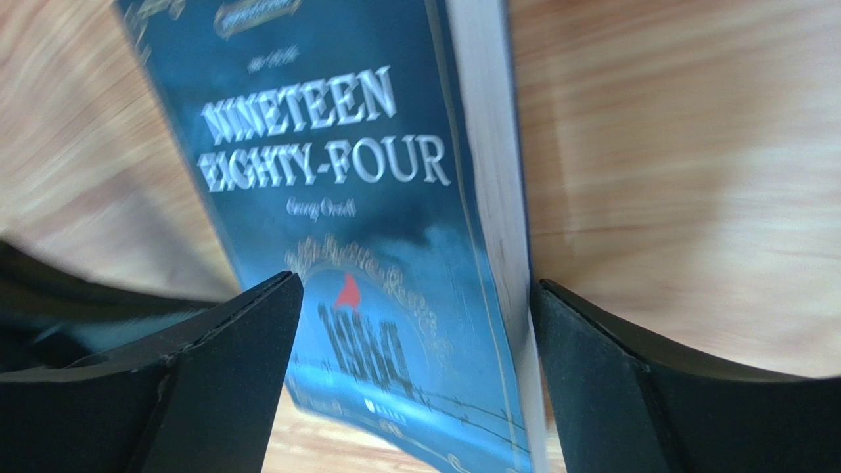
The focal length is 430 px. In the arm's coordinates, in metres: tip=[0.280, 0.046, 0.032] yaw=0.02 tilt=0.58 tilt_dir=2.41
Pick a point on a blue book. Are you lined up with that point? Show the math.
Blue book: at (340, 104)
Going straight down, the gripper lands at: (413, 283)
Gap right in the picture ≈ -0.027 m
Gap up in the picture ≈ 0.059 m
Picture right, in the arm's axes = (cos(yaw), sin(yaw)) = (cos(0.02), sin(0.02)) = (1.000, 0.020)
Picture up, in the arm's axes = (-sin(yaw), cos(yaw)) = (-0.020, 1.000)
Move = gap right * picture right + gap up * picture up = -0.027 * (1.000, 0.020) + 0.059 * (-0.020, 1.000) = (-0.028, 0.058) m
New position = tip + move = (0.280, 0.046) + (-0.028, 0.058) = (0.252, 0.104) m
Distance to move = sqrt((-0.028)^2 + 0.058^2) = 0.064 m
Lined up (within 0.02 m)? 0.064 >= 0.02, so no
